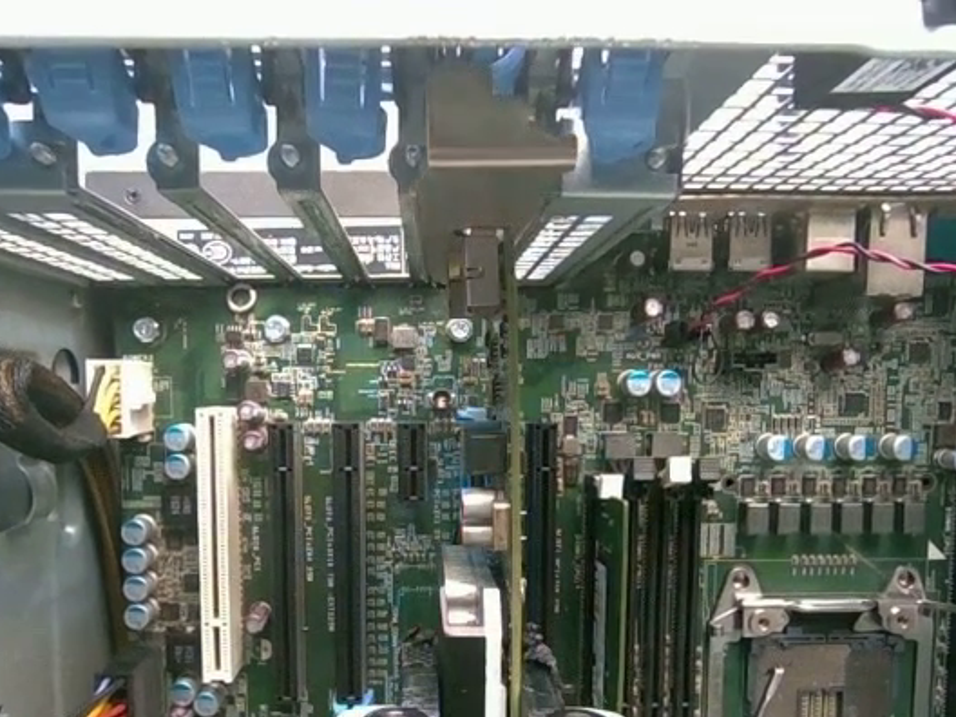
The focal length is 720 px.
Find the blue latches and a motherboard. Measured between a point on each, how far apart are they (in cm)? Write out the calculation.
Blue latches: pixel (221, 91), depth ≈ 10.3 cm
Motherboard: pixel (402, 363), depth ≈ 22.8 cm
Difference across the image ≈ 3.3 cm
Depth difference = 22.8 - 10.3 = 12.5 cm
Total distance = √(difference across the image² + depth difference²) = √(3.3² + 12.5²) = 12.9 cm
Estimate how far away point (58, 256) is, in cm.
17.4
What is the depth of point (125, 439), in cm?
22.8
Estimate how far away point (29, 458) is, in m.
0.183
